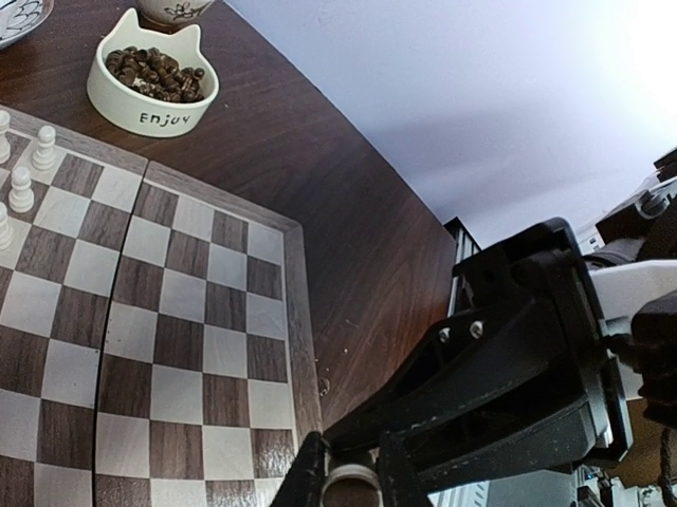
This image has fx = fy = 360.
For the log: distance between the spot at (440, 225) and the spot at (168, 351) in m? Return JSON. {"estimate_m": 0.53}
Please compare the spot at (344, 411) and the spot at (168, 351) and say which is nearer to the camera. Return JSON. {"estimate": "spot at (168, 351)"}
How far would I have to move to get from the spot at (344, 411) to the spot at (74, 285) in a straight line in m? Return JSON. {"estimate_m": 0.22}
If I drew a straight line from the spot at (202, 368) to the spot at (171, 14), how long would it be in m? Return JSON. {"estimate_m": 0.42}
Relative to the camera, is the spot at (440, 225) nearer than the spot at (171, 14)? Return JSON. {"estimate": false}
